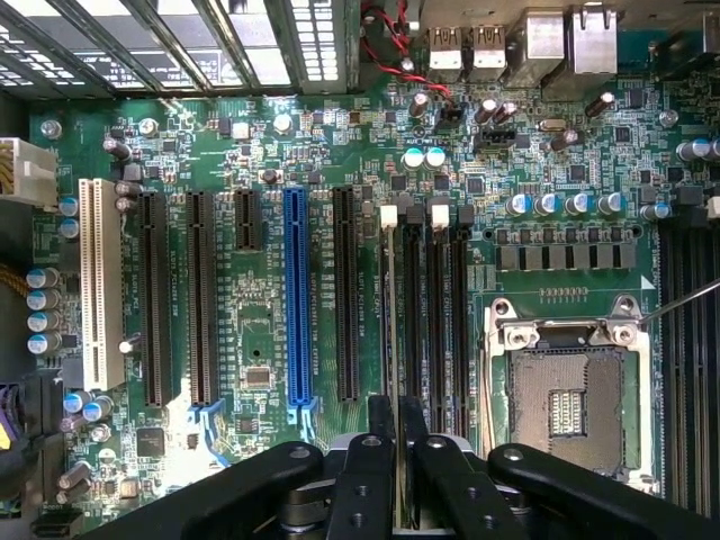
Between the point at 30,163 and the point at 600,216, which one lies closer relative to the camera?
the point at 30,163

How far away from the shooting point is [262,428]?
7.60 inches

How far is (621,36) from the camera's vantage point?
18.2 centimetres

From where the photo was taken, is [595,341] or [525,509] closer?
[525,509]

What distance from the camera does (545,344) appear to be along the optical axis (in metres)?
0.193

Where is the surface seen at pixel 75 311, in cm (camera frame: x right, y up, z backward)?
(-12.3, -1.6, -19.1)

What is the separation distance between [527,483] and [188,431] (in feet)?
0.494

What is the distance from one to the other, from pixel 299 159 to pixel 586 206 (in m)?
0.125

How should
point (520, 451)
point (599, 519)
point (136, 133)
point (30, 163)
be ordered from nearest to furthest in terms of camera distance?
point (599, 519) < point (520, 451) < point (30, 163) < point (136, 133)

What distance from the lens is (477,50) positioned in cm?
17.8

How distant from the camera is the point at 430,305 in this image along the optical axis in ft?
0.628

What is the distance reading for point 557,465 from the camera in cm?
9.6

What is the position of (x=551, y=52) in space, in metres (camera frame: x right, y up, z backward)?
(0.073, 0.085, -0.167)

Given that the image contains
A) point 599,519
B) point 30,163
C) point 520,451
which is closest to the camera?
point 599,519

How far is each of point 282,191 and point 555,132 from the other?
0.122m

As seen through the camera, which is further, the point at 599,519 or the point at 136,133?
the point at 136,133

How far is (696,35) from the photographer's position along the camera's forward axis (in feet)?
0.574

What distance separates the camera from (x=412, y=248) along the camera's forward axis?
0.623 feet

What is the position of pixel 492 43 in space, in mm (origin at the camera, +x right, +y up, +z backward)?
(54, 94, -177)

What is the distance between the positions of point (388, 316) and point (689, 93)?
167mm

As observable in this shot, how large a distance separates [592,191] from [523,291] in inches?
2.13

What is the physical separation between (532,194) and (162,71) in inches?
6.33

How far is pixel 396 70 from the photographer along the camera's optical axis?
18.9 centimetres
